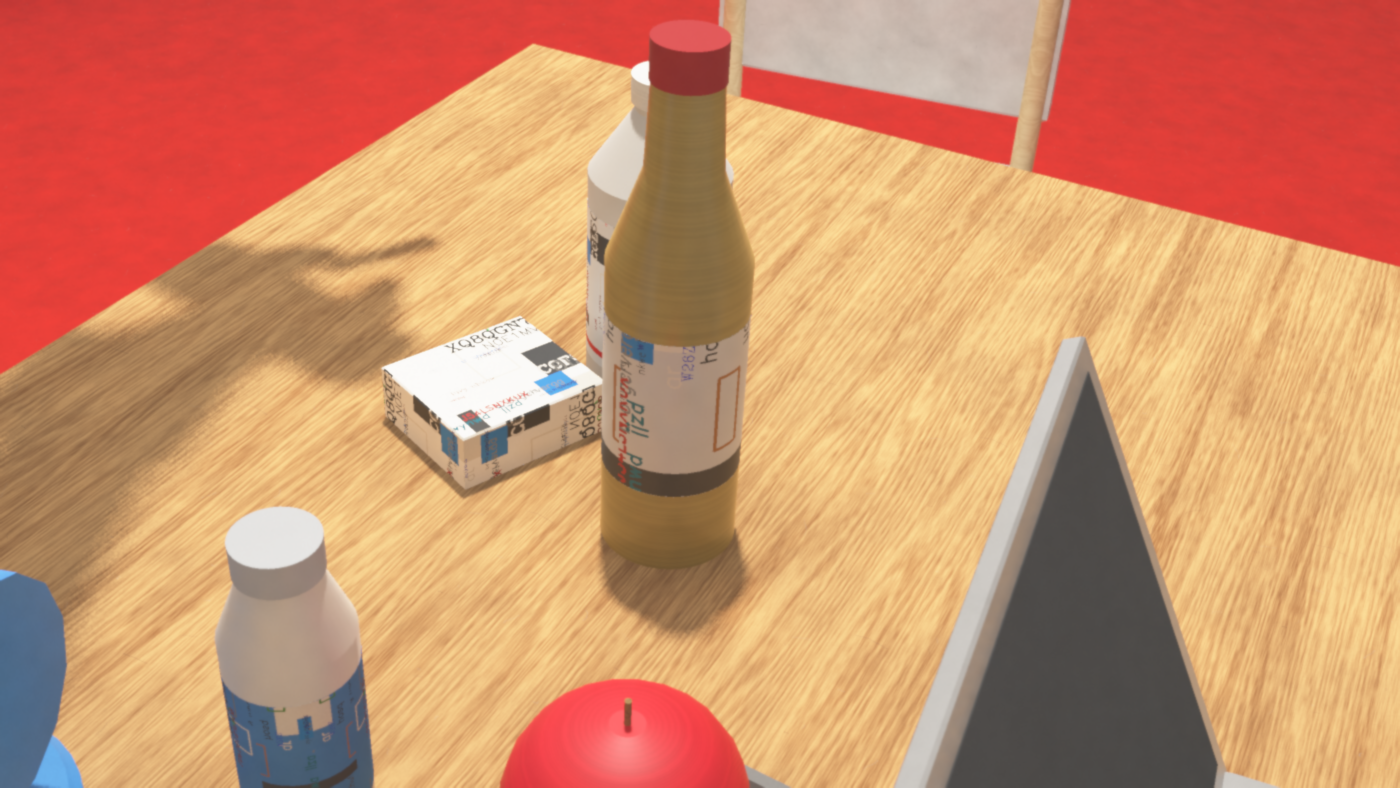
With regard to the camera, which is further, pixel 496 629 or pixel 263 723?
pixel 496 629

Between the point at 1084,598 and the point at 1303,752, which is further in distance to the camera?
the point at 1303,752

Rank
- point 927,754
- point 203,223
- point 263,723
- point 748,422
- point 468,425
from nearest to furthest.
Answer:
1. point 927,754
2. point 263,723
3. point 468,425
4. point 748,422
5. point 203,223

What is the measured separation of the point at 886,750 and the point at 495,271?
39.0 cm

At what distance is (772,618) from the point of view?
66.6 centimetres

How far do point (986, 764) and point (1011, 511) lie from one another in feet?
0.263

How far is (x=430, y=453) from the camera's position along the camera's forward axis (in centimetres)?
74.2

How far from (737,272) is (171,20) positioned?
10.108 feet

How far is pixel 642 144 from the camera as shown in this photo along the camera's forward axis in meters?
0.723

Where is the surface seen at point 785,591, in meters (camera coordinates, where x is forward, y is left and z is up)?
(0.680, -0.036, -0.084)

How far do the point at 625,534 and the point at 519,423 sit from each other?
8.1 cm

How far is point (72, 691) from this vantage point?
2.014 feet

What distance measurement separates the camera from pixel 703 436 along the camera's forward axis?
651 millimetres

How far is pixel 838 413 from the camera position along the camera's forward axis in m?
0.790

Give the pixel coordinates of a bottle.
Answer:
(677, 319)

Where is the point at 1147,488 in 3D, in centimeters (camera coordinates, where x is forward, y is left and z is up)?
(75.2, -21.1, -4.5)

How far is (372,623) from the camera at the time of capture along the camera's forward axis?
65.2 centimetres

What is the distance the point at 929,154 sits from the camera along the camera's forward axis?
103.2 centimetres
